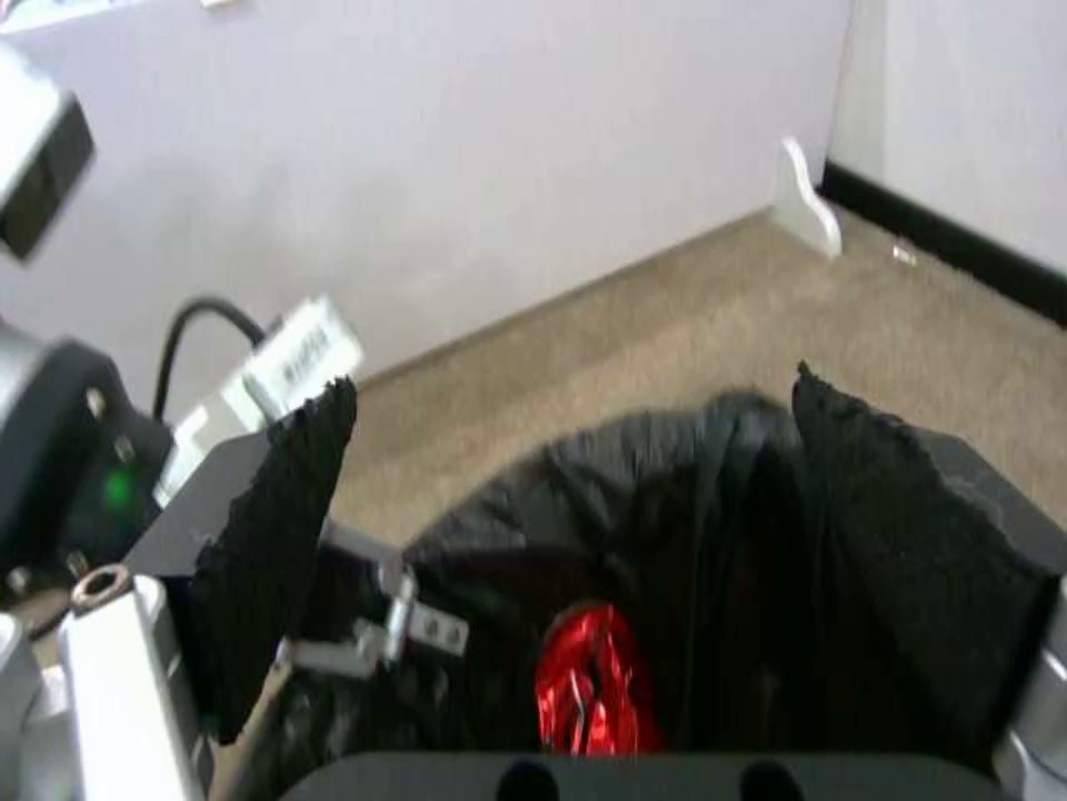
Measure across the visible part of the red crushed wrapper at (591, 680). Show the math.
Physical size: about 5.1 cm
Opposite edges: (534, 686), (647, 676)
Size in pixels = sqrt((647 - 534)^2 + (686 - 676)^2) = 113 px
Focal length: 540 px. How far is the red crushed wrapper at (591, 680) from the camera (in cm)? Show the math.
Distance from the camera = focal length * physical size / size in pixels = 540 * 5.1 / 113 = 24.4 cm
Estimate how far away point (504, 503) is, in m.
0.241
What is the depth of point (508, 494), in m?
0.241
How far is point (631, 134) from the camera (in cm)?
78.6
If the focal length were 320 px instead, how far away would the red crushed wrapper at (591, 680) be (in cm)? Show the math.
Distance from the camera = focal length * physical size / size in pixels = 320 * 5.1 / 113 = 14.4 cm
